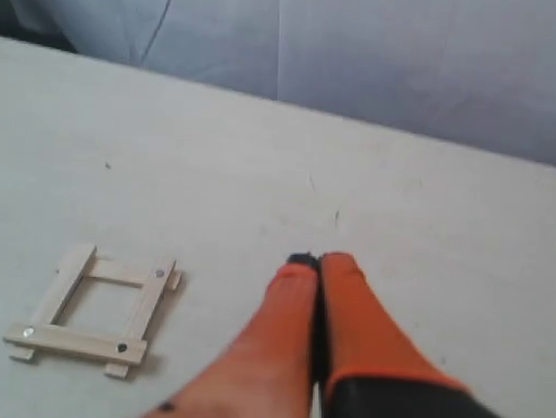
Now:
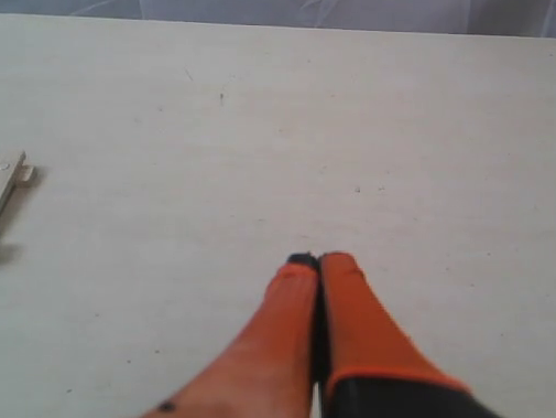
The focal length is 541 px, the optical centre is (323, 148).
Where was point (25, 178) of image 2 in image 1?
[174, 285]
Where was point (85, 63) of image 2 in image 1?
[228, 152]
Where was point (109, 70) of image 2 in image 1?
[247, 164]
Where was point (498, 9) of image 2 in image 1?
out of view
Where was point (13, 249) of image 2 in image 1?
[159, 360]
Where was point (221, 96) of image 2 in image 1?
[338, 214]
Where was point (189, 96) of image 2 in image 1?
[310, 209]
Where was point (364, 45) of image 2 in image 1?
[477, 172]
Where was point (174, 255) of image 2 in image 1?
hidden
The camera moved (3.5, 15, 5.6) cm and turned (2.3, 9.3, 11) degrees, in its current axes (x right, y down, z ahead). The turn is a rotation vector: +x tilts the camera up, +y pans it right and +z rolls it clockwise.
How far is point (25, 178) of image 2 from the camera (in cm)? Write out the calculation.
Match in image 1: (174, 285)
Lens distortion: small
With the camera's turn undone = (174, 285) rotated by (-2.3, -9.3, -11) degrees = (106, 353)
Disparity in y = 353 - 178 = 175 px
Pixels from centre = 353 - 148 = 205 px
Depth = (focal length * move down - pixels from centre * move ahead) / disparity = (541 * 15 - 205 * 5.6) / 175 = (8115 - 1148) / 175 = 6967 / 175 = 39.8 cm
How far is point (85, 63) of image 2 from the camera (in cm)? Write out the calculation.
Match in image 1: (228, 152)
Lens distortion: small
With the camera's turn undone = (228, 152) rotated by (-2.3, -9.3, -11) degrees = (139, 202)
Disparity in y = 202 - 63 = 139 px
Pixels from centre = 202 - 148 = 54 px
Depth = (focal length * move down - pixels from centre * move ahead) / disparity = (541 * 15 - 54 * 5.6) / 139 = (8115 - 302.4) / 139 = 7812.6 / 139 = 56.2 cm
